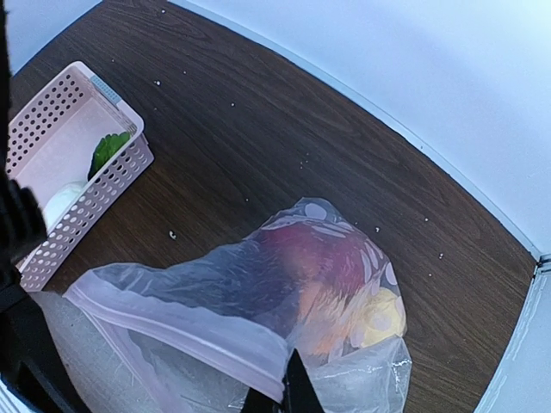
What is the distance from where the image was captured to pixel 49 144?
0.37 metres

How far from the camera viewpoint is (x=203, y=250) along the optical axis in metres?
0.36

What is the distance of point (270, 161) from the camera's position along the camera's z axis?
0.40 m

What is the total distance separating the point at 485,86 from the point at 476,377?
43.3cm

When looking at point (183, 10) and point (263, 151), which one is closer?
point (263, 151)

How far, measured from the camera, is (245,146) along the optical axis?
0.40 m

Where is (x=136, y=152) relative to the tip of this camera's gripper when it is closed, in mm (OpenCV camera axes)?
(-180, -119, 238)

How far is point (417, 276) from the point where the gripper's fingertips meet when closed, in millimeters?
343

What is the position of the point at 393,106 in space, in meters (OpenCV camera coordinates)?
(0.186, -0.162, 0.436)

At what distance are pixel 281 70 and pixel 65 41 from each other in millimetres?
490

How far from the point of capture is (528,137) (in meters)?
0.30

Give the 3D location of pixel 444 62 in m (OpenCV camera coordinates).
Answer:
(0.220, -0.190, 0.315)

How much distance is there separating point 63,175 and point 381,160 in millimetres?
490

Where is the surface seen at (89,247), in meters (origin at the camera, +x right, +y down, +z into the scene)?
(-0.261, 0.058, 0.339)

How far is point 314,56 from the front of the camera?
1.493 ft

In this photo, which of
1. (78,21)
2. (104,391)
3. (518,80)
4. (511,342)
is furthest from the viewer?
(78,21)

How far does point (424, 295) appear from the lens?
0.36 m

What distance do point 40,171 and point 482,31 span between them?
0.65 meters

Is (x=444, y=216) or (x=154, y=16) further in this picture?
(x=154, y=16)

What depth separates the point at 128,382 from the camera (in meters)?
0.29

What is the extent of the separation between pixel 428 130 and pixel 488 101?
0.12 meters

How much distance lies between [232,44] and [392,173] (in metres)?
0.35

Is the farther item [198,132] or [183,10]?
[183,10]

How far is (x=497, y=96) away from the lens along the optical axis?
0.29m

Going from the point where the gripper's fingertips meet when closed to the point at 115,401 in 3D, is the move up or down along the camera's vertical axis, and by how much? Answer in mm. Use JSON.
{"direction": "down", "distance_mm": 205}

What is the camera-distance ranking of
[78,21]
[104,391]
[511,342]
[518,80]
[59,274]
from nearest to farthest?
1. [518,80]
2. [104,391]
3. [59,274]
4. [511,342]
5. [78,21]

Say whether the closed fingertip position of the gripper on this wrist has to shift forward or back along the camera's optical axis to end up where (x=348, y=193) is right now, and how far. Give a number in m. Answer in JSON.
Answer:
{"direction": "forward", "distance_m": 0.306}
